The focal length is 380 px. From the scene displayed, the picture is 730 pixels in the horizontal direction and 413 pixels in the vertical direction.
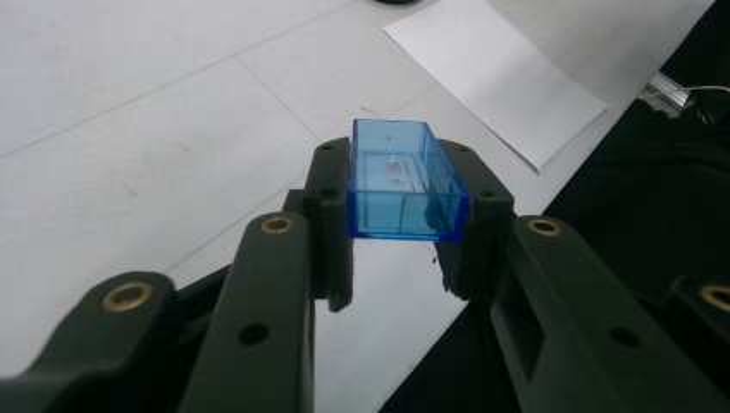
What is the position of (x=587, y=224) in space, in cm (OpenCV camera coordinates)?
(14.3, 1.1, 23.8)

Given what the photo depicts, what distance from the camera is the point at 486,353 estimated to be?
246mm

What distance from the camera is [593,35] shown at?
328mm

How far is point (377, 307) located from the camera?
0.179 m

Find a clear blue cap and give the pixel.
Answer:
(402, 179)

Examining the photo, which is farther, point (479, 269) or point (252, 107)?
point (252, 107)

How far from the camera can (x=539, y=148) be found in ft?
0.821

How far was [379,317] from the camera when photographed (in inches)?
6.96

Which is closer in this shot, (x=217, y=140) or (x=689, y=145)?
(x=217, y=140)

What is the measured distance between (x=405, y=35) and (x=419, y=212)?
0.738 feet

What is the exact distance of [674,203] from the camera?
24.8cm

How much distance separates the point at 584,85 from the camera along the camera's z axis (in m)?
0.293

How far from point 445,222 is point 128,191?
159 millimetres

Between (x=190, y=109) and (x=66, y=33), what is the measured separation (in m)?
0.085

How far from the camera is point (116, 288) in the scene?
60mm

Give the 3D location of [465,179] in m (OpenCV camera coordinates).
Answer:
(0.025, -0.007, 0.094)

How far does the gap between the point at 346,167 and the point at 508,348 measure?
5.8cm

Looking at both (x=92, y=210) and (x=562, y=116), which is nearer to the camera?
(x=92, y=210)
